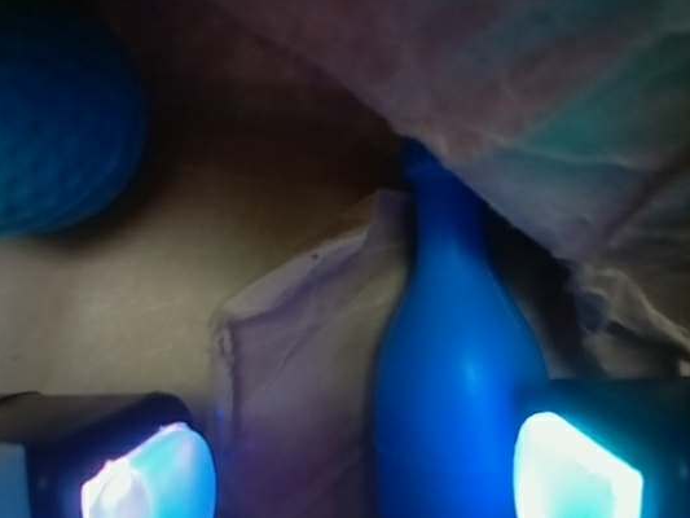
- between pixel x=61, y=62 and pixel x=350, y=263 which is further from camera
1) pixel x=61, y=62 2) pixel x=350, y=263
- 2
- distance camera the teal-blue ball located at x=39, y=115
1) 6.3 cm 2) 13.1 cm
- 1
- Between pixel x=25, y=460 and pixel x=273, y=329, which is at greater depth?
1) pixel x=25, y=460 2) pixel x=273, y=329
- 2
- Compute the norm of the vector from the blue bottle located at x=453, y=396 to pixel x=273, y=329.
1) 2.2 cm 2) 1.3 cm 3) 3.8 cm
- 3
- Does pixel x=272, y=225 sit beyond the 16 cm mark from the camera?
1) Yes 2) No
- 2
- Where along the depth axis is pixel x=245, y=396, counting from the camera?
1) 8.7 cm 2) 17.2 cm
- 1
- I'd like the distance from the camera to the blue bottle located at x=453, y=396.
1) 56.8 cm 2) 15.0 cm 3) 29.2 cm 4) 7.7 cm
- 4
